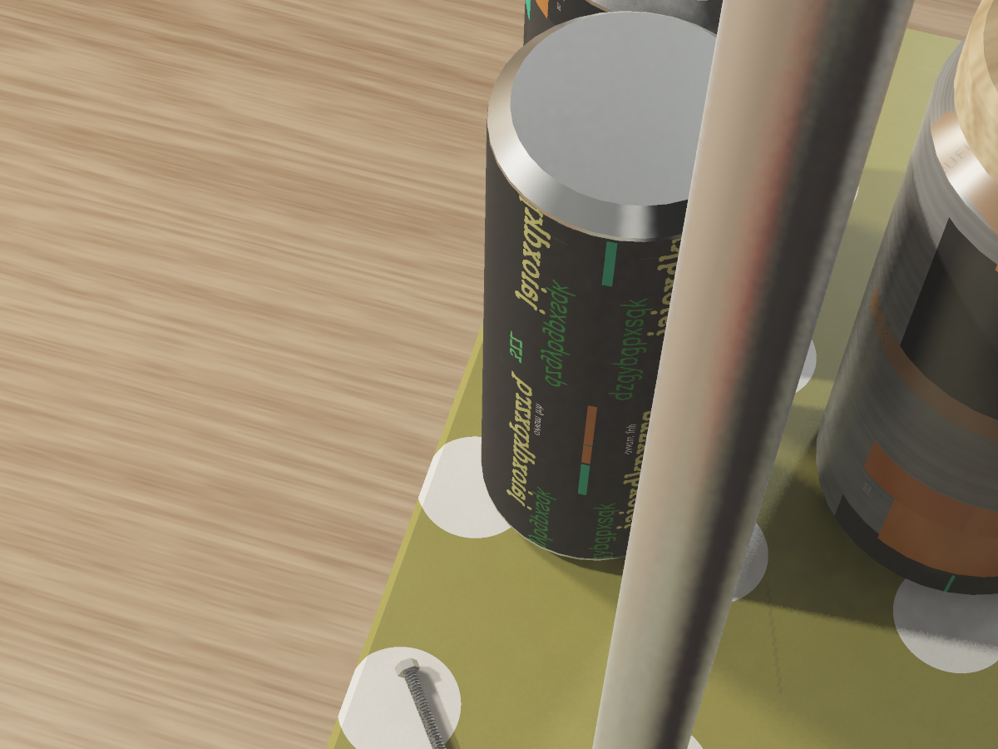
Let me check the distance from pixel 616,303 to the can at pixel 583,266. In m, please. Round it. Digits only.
0.01
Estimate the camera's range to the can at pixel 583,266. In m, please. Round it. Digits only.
0.32
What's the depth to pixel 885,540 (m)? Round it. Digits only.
0.40
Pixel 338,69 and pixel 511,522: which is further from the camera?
pixel 338,69
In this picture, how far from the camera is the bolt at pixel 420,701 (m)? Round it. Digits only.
0.39
